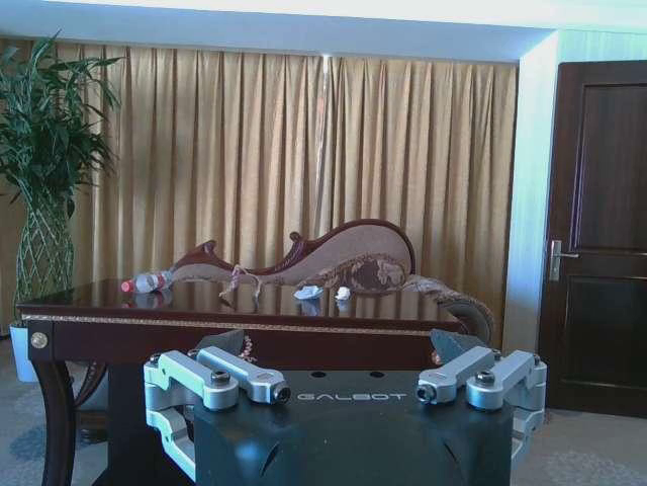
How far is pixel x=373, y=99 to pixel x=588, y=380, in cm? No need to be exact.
242 centimeters.
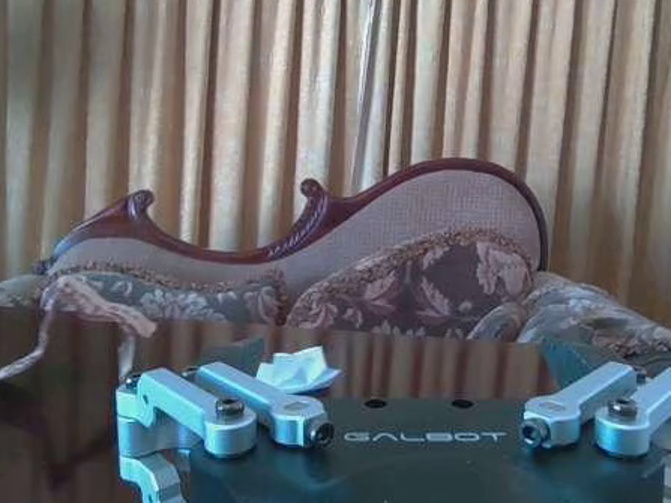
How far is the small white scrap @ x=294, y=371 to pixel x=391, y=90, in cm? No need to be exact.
203 centimeters.
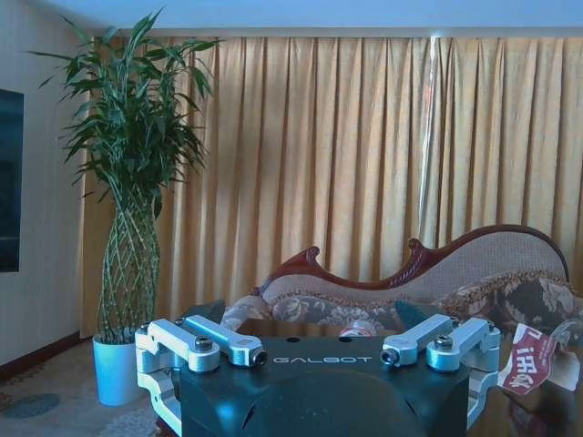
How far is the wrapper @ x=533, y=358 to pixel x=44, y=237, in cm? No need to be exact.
276 centimeters.
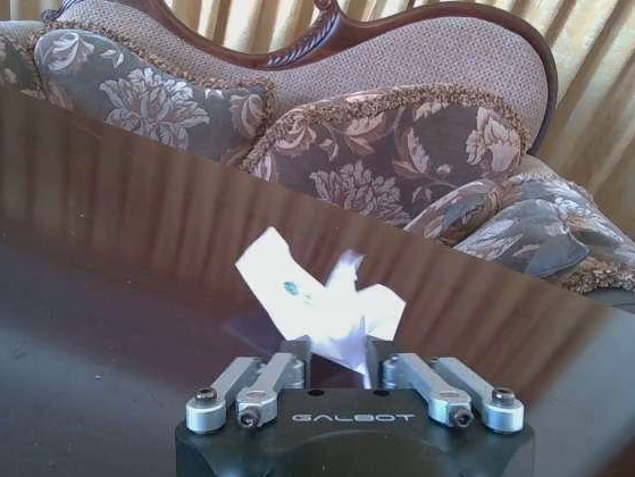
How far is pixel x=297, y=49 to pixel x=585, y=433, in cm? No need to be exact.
144 centimeters.
